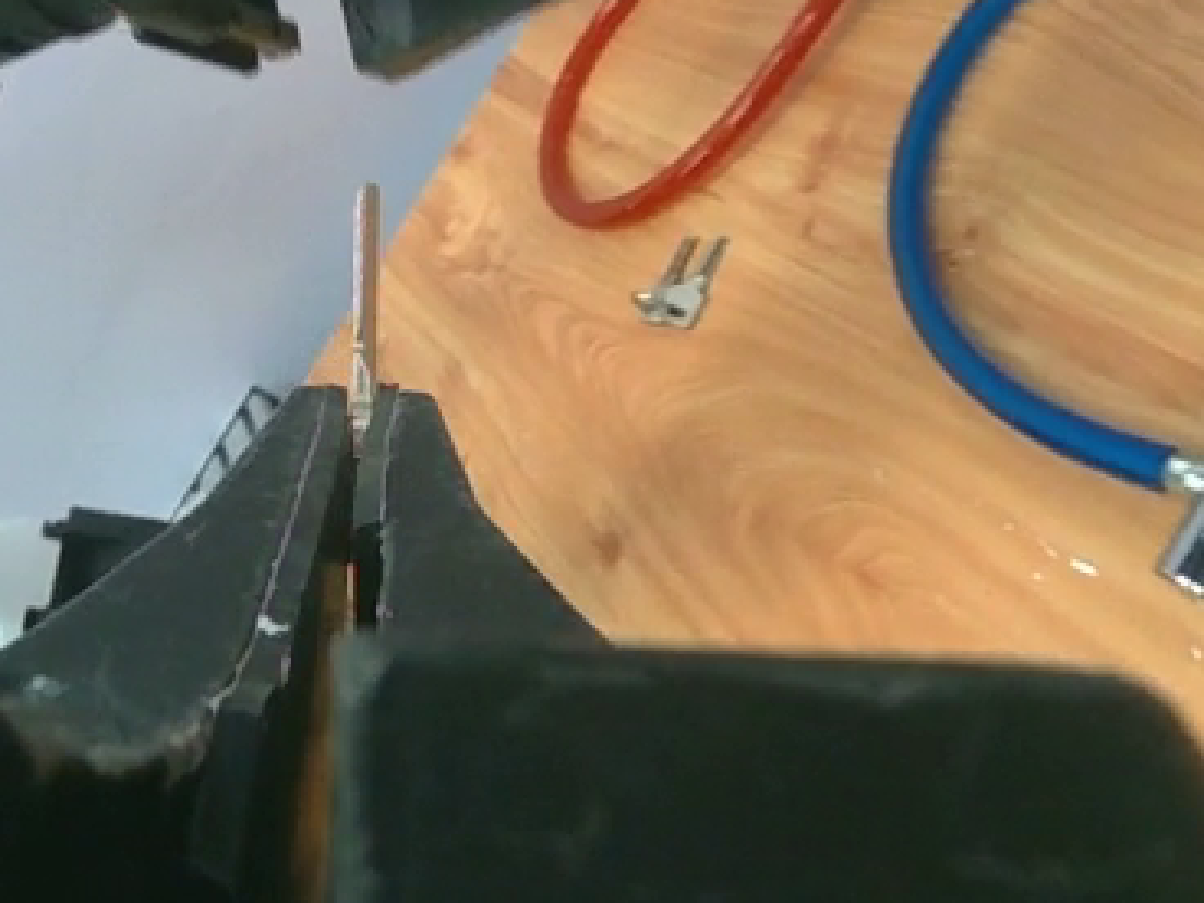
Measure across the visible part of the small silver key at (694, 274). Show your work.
Real span ≈ 4.6 cm
Opposite edges: (651, 322), (729, 238)
Span in pixels = √((729 - 651)² + (322 - 238)²) = 115 px
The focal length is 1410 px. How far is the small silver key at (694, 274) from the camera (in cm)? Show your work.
Distance = focal length · real span / span in pixels = 1410 · 4.6 / 115 = 56.4 cm
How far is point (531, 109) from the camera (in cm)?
76.9
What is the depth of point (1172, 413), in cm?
36.5
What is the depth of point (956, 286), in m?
0.448
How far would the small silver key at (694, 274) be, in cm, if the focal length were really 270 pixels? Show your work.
Distance = focal length · real span / span in pixels = 270 · 4.6 / 115 = 10.8 cm
